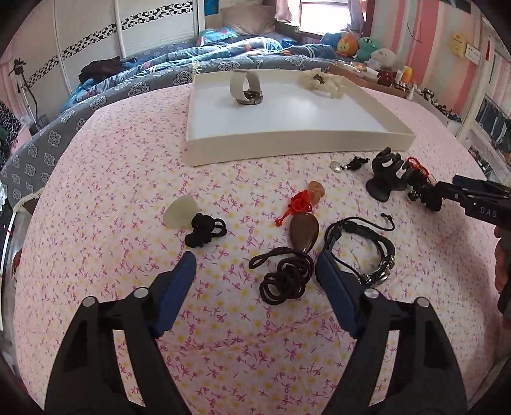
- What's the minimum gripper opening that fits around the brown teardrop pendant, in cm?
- about 2.3cm
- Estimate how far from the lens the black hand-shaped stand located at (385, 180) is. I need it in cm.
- about 17.7cm
